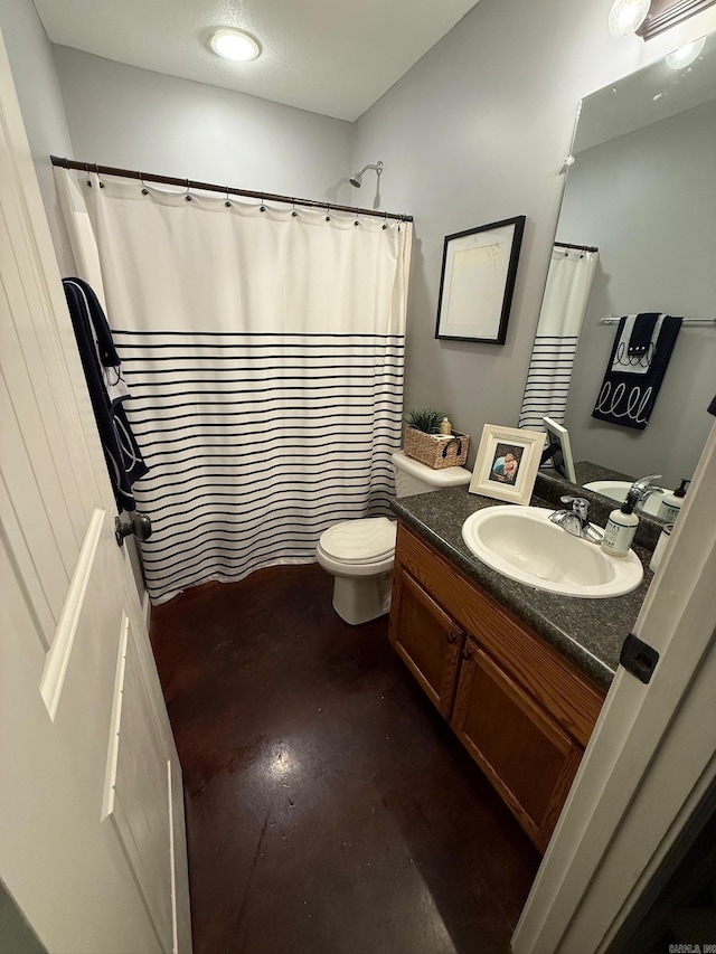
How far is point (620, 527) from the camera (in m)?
1.064
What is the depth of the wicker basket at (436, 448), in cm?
173.4
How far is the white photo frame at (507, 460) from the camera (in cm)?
145.6
